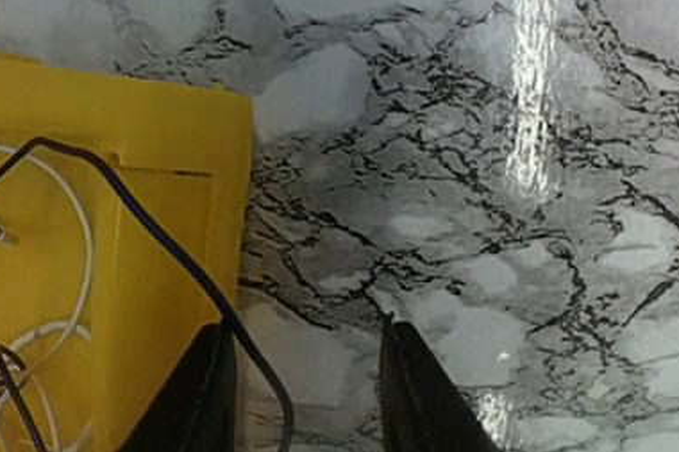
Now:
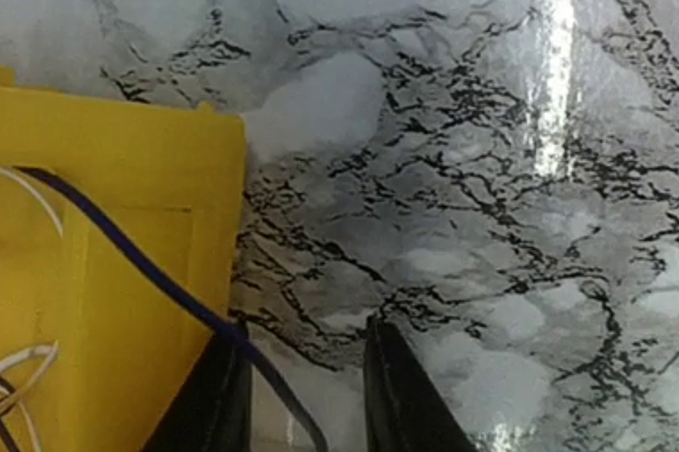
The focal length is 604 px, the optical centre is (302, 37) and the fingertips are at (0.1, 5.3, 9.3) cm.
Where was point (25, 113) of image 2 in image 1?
[66, 88]
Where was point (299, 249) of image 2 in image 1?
[297, 219]
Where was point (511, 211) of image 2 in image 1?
[483, 180]
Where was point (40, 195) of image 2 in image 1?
[61, 178]
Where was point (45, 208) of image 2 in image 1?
[65, 190]
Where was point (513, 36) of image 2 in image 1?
[480, 28]
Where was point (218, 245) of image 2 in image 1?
[229, 217]
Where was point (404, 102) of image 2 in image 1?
[387, 86]
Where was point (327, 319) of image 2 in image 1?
[323, 282]
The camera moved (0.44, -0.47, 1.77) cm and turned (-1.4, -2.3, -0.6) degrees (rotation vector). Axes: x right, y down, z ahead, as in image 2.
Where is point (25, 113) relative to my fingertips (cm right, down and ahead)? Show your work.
In image 1: (66, 88)
Lens distortion: too large to triangulate
Depth ≈ 7.4 cm
Right of the camera ≈ -3.7 cm
Down from the camera ≈ 1.0 cm
From the fingertips = (right, down, depth) − fingertips = (-3.7, 1.0, 7.4) − (0.1, 5.3, 9.3) = (-3.8, -4.3, -1.9) cm
Between the fingers? no
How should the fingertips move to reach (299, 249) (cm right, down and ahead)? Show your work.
In image 1: (297, 219)
Lens distortion: small
Without the rotation = (297, 219) rotated by (1.4, 2.3, 0.6) degrees = (319, 203)
Parallax in y = 203 − 249 = -46 px
Pixels from centre = 203 − 37 = 166 px
Depth = (focal length × move down − pixels from centre × move ahead) / parallax = (604 × (-0.47) − 166 × 1.77) / (-46) = (-283.88 − 293.82) / (-46) = -577.7 / (-46) = 12.6 cm
Right of the camera ≈ -0.1 cm
Down from the camera ≈ 4.6 cm
From the fingertips = (right, down, depth) − fingertips = (-0.1, 4.6, 12.6) − (0.1, 5.3, 9.3) = (-0.2, -0.7, 3.3) cm
Between the fingers? no
